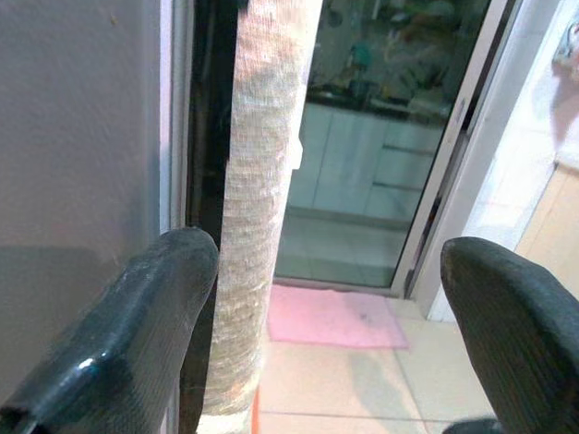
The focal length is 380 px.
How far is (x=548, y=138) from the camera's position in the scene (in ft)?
3.557

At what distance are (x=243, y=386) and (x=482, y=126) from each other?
122.2 cm

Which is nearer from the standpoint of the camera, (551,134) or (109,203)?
(109,203)

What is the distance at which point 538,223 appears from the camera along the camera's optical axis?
1.190m

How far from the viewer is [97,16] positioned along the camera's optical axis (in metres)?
0.112

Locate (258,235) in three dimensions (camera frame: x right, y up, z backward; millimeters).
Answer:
(-13, -8, -164)

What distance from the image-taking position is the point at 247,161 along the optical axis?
146 millimetres

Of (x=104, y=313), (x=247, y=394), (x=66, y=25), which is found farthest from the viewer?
(x=247, y=394)

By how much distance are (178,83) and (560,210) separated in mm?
1338

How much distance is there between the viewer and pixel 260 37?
127 millimetres

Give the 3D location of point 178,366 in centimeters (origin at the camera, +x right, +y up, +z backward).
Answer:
(-2.4, -3.3, -8.2)

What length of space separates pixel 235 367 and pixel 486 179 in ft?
3.848

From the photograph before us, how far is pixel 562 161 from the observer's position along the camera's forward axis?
1.089 m

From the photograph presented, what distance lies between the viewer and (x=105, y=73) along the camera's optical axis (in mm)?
119

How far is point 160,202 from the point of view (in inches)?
5.54

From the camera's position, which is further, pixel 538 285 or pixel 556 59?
pixel 556 59

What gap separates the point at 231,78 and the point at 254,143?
0.027 m

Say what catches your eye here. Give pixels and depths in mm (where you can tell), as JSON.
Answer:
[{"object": "door", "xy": [78, 132], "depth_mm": 127}, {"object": "cloth", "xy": [268, 179]}]
